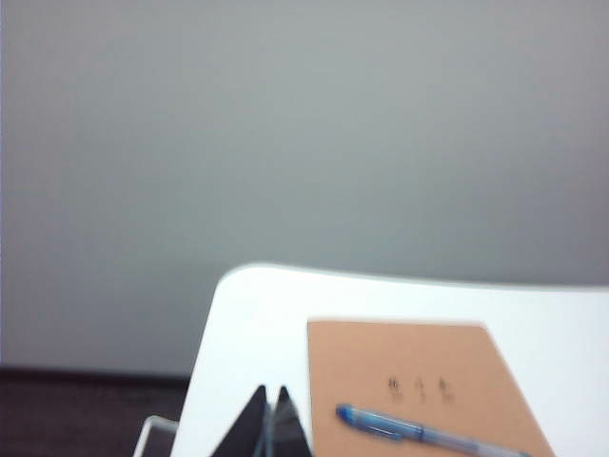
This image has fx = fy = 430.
Prompt: quick check: the tan notebook left or right of the tool tip
Response: With respect to the fingers, the tan notebook is located on the right.

Prompt: What forward distance along the tool axis separates the fingertips from the tan notebook in centimeters?
Response: The tan notebook lies ahead of the gripper tips, along the gripper axis, by 20.7 centimeters.

Prompt: Along the line the hand is pointing, how far ahead of the fingertips does the pen lie in centimeters?
Response: Only counting the approach direction, the pen is forward of the fingertip plane by 15.6 centimeters.

Prompt: Tell me whether the pen is left or right of the end effector.
Response: The lateral correction needed for the pen is to the right.

